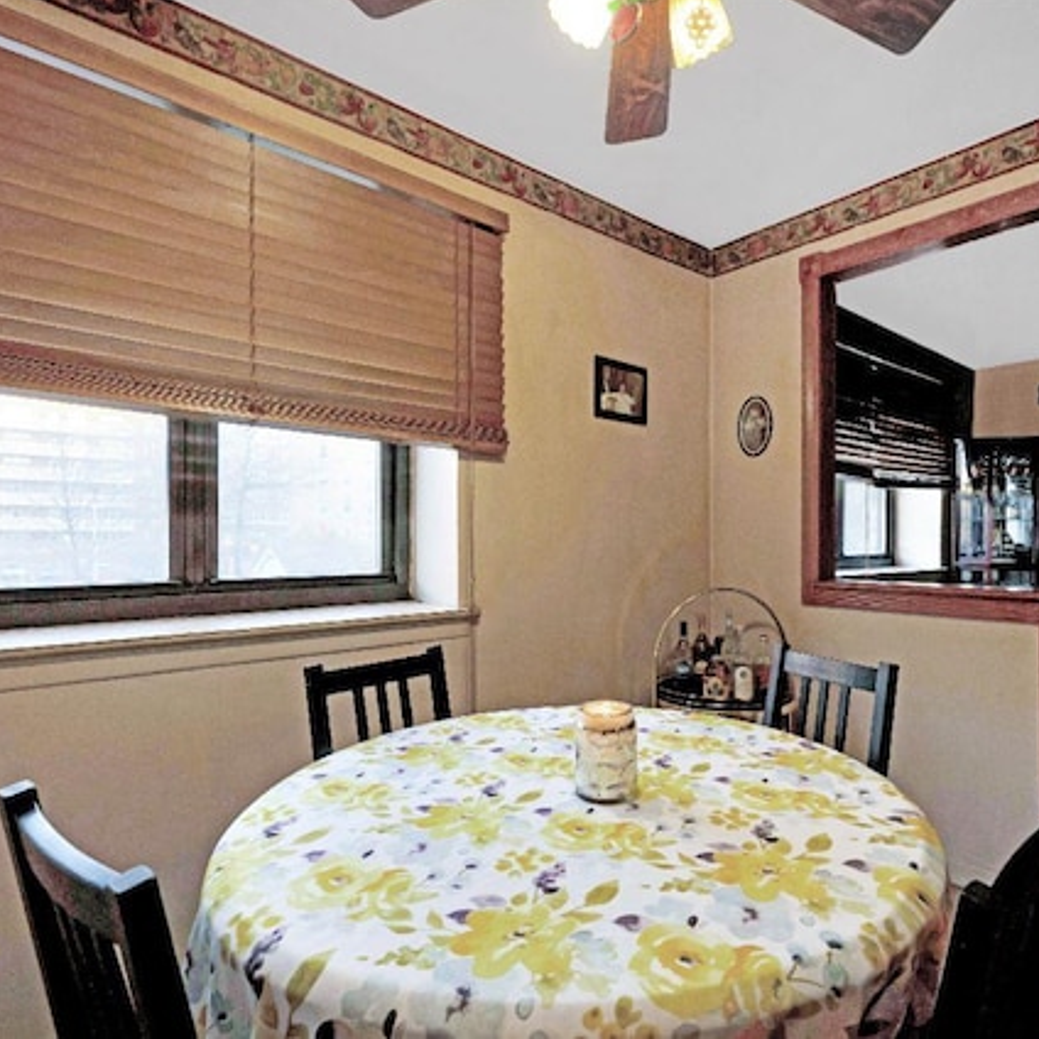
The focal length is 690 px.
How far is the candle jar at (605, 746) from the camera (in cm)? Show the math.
Opposite edges: (606, 700), (605, 803)
Real span ≈ 17.2 cm
Apparent span = sqrt((606 - 605)^2 + (803 - 700)^2) = 103 px
Distance = focal length * real span / apparent span = 690 * 17.2 / 103 = 115.2 cm
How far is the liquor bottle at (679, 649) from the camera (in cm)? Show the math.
Opposite edges: (680, 619), (680, 677)
Real span ≈ 24.7 cm
Apparent span = 677 - 619 = 58 px
Distance = focal length * real span / apparent span = 690 * 24.7 / 58 = 293.8 cm
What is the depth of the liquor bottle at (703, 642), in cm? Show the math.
Opposite edges: (701, 617), (703, 672)
Real span ≈ 22.8 cm
Apparent span = sqrt((703 - 701)^2 + (672 - 617)^2) = 55 px
Distance = focal length * real span / apparent span = 690 * 22.8 / 55 = 286.0 cm
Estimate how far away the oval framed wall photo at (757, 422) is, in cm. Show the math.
Opposite edges: (754, 394), (754, 458)
Real span ≈ 27.8 cm
Apparent span = 458 - 394 = 64 px
Distance = focal length * real span / apparent span = 690 * 27.8 / 64 = 299.7 cm
